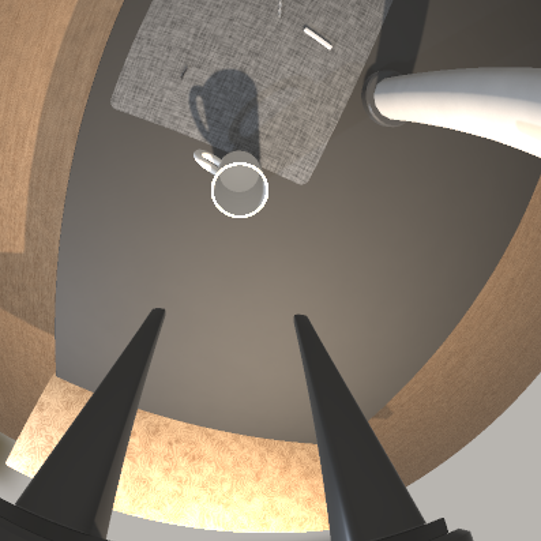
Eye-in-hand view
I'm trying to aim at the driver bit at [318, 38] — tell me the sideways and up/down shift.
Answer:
The move is 4.7 inches right and 8.5 inches up.
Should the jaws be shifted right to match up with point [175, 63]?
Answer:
No.
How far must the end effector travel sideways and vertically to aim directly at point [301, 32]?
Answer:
Move the gripper 3.8 inches right and 8.9 inches up.
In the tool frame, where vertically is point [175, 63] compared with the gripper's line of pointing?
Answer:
Just 6.9 inches up.
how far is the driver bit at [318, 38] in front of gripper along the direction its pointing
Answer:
12.7 inches in the pointing direction.
